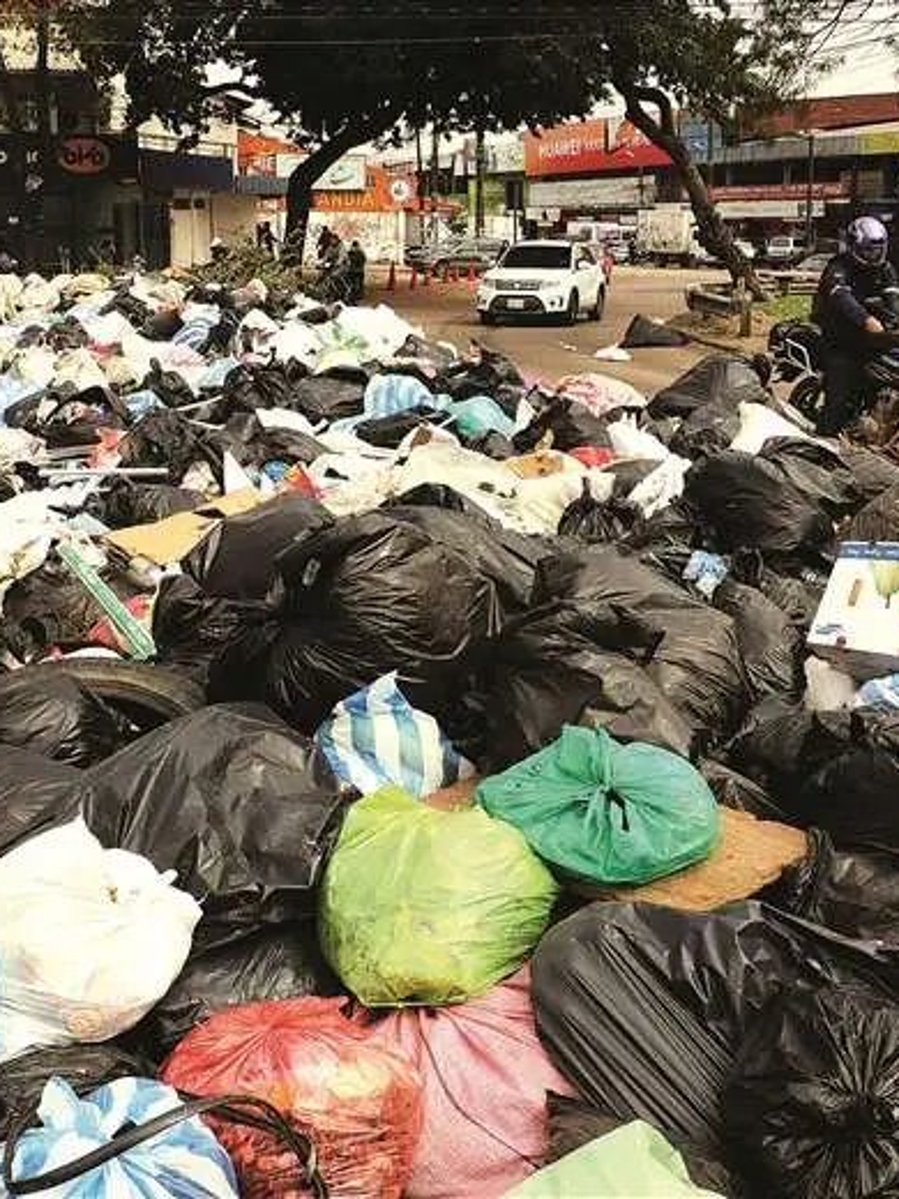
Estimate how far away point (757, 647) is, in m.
4.012
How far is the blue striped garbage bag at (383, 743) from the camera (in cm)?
327.0
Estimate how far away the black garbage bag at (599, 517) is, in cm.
512.7
